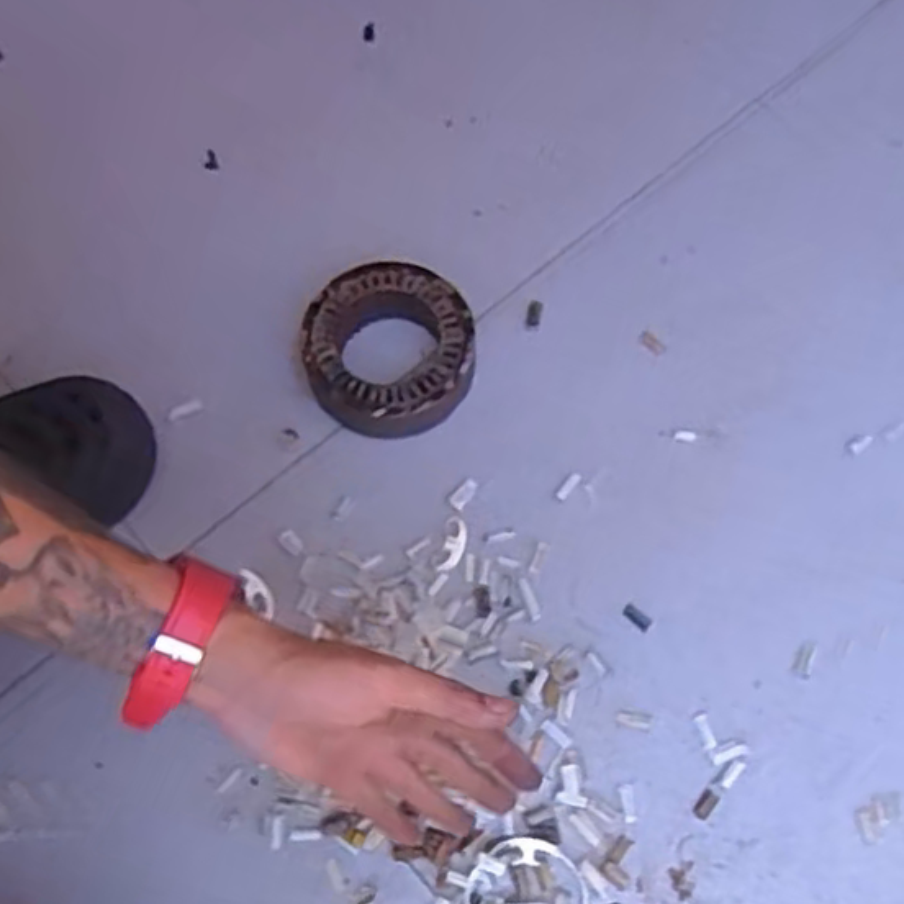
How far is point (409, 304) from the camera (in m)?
0.682
